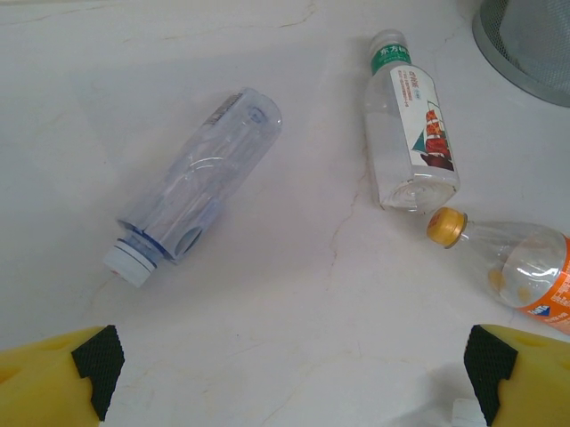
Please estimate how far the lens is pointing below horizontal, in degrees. 63 degrees.
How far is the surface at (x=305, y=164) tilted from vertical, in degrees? 90 degrees.
